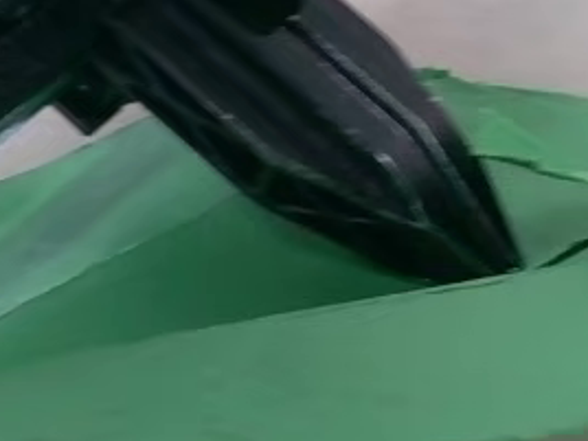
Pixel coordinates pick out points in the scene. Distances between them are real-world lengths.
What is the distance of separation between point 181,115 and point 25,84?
0.073ft

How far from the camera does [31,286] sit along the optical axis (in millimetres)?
144

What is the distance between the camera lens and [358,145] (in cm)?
11.7

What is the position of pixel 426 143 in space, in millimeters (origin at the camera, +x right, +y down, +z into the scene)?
(19, -11, 121)

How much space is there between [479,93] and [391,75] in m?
0.053

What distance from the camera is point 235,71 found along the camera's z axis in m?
0.122

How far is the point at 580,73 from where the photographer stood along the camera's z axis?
0.176 m

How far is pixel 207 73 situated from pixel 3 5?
3.2cm

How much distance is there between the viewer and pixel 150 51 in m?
0.124

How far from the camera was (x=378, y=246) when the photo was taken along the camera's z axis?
122 millimetres

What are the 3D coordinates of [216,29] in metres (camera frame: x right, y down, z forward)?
(-0.011, -0.027, 0.124)

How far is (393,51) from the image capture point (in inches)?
4.97

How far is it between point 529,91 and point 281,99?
0.072 meters

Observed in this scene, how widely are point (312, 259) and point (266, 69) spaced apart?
0.031 meters

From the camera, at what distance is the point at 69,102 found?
0.135 meters

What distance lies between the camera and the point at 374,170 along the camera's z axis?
0.385 ft

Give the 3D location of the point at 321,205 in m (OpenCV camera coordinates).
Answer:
(0.004, -0.002, 0.121)
